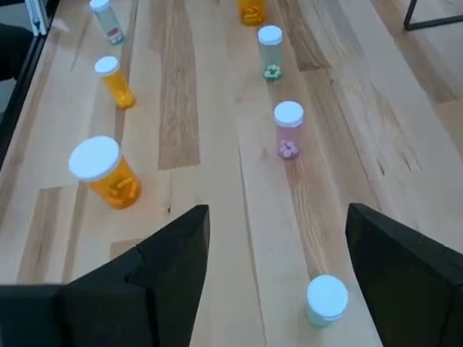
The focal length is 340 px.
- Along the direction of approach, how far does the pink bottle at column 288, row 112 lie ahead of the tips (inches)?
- Roughly 8.3 inches
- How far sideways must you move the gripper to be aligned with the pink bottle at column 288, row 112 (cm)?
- Right by 2.6 centimeters
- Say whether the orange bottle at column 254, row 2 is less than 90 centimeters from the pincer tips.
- Yep
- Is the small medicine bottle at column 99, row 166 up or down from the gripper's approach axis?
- Down
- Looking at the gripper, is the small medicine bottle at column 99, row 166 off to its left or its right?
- Left
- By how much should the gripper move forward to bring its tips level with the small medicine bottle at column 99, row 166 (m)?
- Roughly 0.175 meters
